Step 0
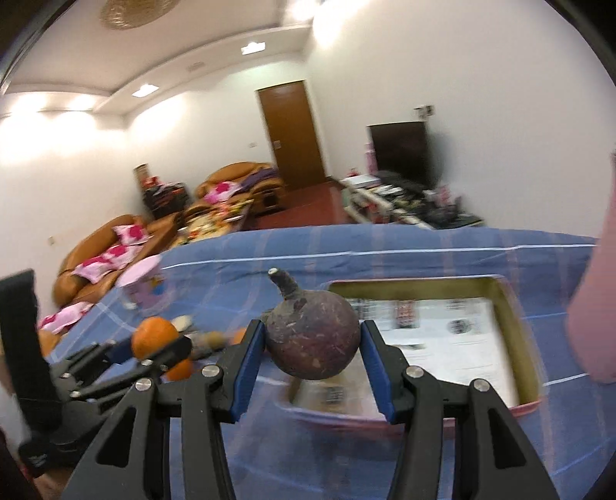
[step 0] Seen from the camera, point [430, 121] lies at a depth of 4.0 feet.
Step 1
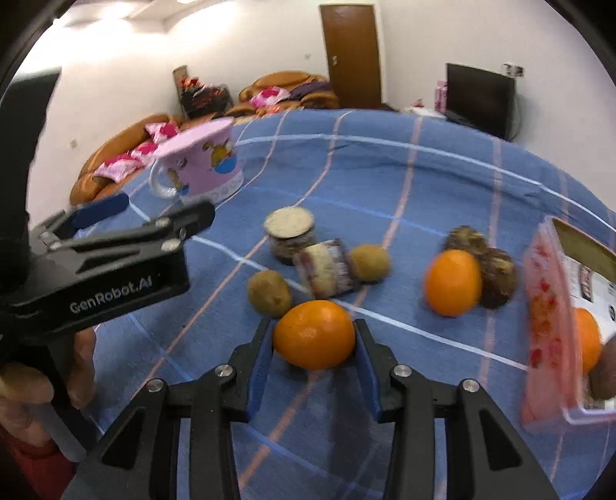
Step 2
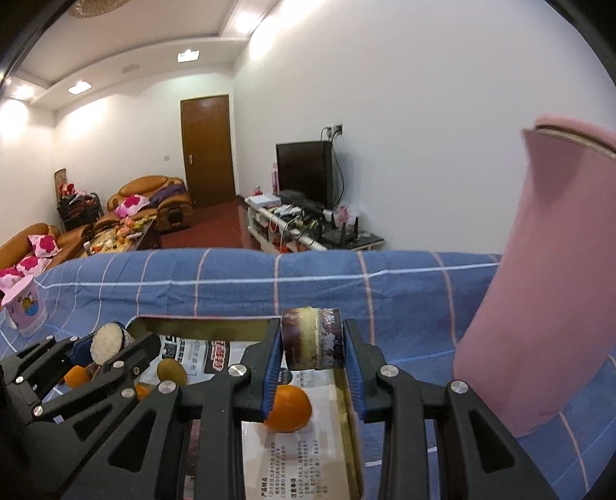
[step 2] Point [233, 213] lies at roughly 11.5 feet from the camera.
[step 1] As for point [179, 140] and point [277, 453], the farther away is point [179, 140].
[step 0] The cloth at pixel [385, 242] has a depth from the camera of 0.9 feet.
